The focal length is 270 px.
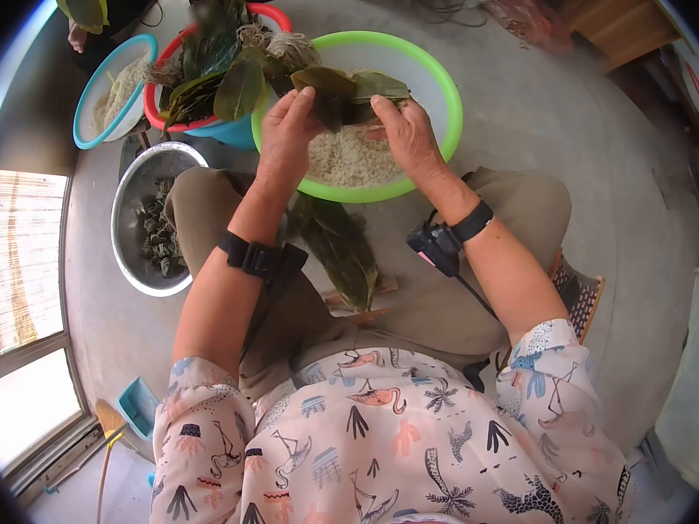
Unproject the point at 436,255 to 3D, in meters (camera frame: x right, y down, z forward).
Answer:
(0.099, -0.008, 0.295)

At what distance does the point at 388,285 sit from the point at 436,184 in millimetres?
533

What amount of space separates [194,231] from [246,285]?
0.343 feet

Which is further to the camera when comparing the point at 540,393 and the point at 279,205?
the point at 279,205

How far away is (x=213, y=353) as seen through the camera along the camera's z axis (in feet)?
0.82

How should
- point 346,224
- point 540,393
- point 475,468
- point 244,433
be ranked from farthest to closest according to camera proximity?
1. point 346,224
2. point 244,433
3. point 540,393
4. point 475,468

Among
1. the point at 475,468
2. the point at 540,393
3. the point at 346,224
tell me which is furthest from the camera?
the point at 346,224

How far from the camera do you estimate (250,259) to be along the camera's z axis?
0.27 meters

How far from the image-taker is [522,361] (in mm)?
216

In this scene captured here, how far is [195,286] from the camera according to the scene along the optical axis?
26.0cm

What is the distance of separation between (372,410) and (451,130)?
433mm

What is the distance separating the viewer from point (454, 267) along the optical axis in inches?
11.66

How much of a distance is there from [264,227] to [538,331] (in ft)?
1.08

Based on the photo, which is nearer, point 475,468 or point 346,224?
point 475,468

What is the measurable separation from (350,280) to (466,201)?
0.57 meters

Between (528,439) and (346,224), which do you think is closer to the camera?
(528,439)

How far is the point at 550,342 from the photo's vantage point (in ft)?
0.72

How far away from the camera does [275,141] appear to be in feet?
0.87

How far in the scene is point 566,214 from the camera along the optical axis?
0.884ft

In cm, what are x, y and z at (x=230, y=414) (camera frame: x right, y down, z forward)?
(-11.9, 15.0, 21.6)

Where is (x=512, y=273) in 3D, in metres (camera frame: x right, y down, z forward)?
(0.175, 0.012, 0.250)

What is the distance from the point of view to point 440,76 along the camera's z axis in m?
0.39

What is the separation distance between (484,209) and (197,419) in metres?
0.35
